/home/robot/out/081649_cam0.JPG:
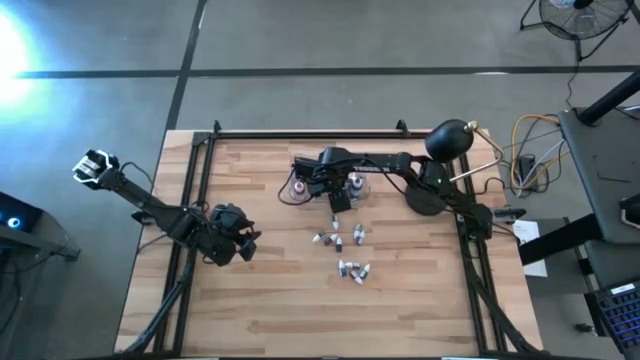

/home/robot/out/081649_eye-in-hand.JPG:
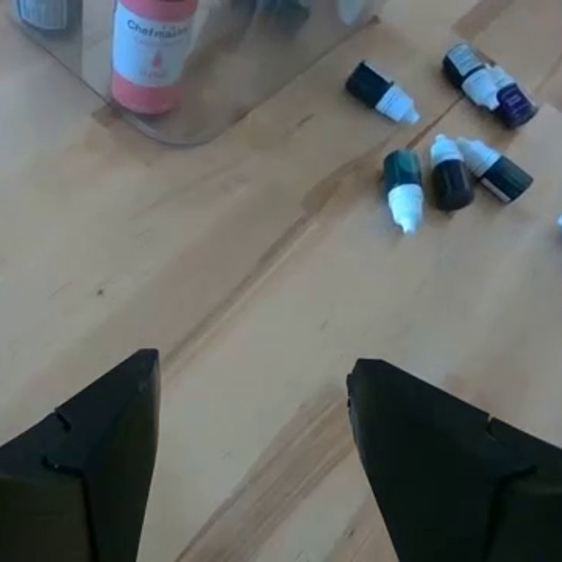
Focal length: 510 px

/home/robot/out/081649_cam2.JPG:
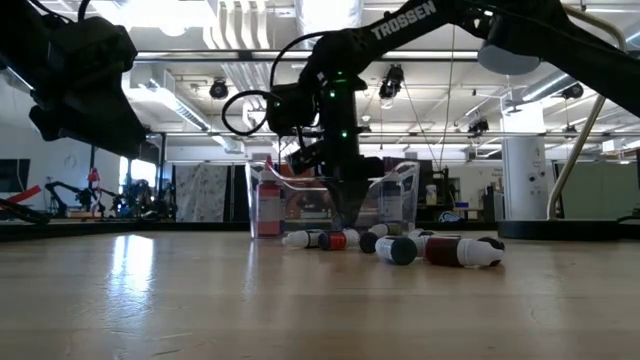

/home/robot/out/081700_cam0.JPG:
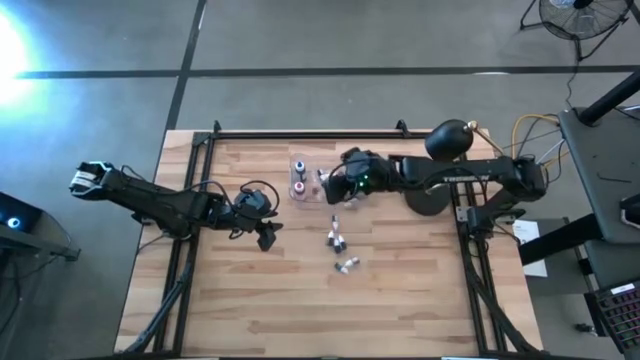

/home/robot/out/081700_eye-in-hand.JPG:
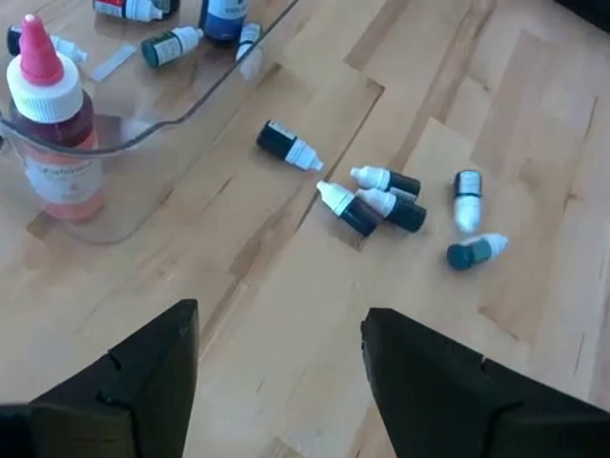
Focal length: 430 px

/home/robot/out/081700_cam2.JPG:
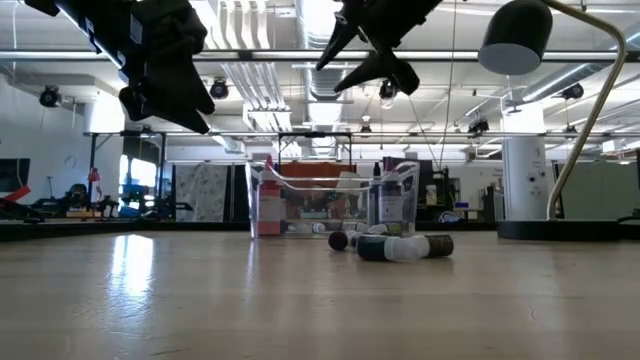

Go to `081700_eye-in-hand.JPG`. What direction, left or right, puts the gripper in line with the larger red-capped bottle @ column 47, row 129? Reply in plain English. Hmm, left.
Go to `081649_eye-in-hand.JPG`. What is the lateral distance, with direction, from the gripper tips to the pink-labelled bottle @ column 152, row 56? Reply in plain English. Just about 0.039 m left.
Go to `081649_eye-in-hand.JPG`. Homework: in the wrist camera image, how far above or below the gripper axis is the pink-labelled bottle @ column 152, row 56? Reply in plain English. Jog 0.075 m up.
